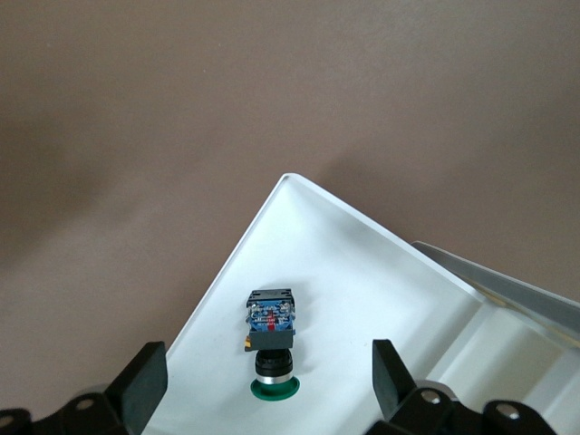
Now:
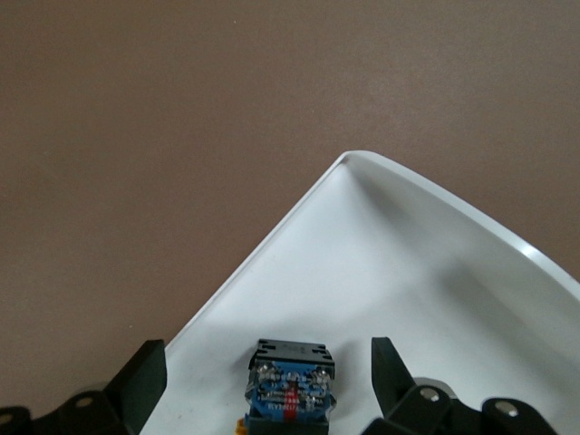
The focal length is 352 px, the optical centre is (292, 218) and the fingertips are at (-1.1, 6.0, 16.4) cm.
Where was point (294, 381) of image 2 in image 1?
[270, 310]
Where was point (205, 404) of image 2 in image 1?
[227, 331]
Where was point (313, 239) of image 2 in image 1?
[273, 228]
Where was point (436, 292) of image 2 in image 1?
[347, 243]
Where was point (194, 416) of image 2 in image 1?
[222, 338]
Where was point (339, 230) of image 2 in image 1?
[288, 220]
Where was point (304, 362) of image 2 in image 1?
[275, 299]
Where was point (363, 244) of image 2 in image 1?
[304, 225]
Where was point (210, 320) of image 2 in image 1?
[222, 284]
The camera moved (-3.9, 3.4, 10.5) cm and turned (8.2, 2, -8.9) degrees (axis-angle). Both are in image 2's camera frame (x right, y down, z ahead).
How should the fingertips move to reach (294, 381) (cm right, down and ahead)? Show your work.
Same point in image 1: (270, 310)
Lens distortion: small
Without the rotation = (270, 310) rotated by (-8.2, -2, 8.9) degrees = (238, 361)
Disparity in x = 238 - 294 = -56 px
Pixels from centre = 238 - 292 = -54 px
Depth = (focal length × move right - pixels from centre × move ahead) / disparity = (352 × (-3.9) - (-54) × 10.5) / (-56) = (-1372.8 - (-567)) / (-56) = -805.8 / (-56) = 14.4 cm
Right of the camera = (x - centre x) × depth / focal length = (294 - 292) × 14.4 / 352 = 0.1 cm
Down from the camera = (y - centre y) × depth / focal length = (381 - 218) × 14.4 / 352 = 6.7 cm
Offset = (right, down, depth) - fingertips = (0.1, 6.7, 14.4) - (-1.1, 6.0, 16.4) = (1.2, 0.7, -2.0) cm
Between the fingers? yes
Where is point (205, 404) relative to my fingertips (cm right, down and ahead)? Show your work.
Same point in image 1: (227, 331)
Lens distortion: small
Without the rotation = (227, 331) rotated by (-8.2, -2, 8.9) degrees = (188, 377)
Disparity in y = 377 - 404 = -27 px
Pixels from centre = 377 - 218 = 159 px
Depth = (focal length × move down - pixels from centre × move ahead) / disparity = (352 × 3.4 - 159 × 10.5) / (-27) = (1196.8 - 1669.5) / (-27) = -472.7 / (-27) = 17.5 cm
Right of the camera = (x - centre x) × depth / focal length = (205 - 292) × 17.5 / 352 = -4.3 cm
Down from the camera = (y - centre y) × depth / focal length = (404 - 218) × 17.5 / 352 = 9.2 cm
Offset = (right, down, depth) - fingertips = (-4.3, 9.2, 17.5) - (-1.1, 6.0, 16.4) = (-3.2, 3.2, 1.1) cm
Between the fingers? no
